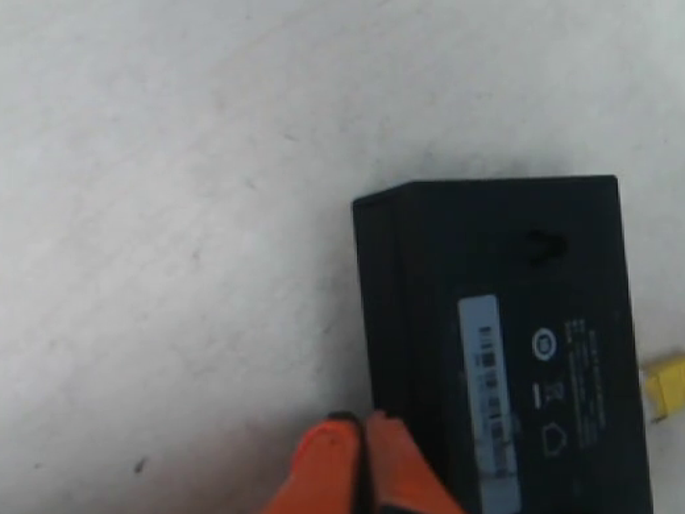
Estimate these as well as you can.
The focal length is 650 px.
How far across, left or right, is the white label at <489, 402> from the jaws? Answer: 2 cm right.
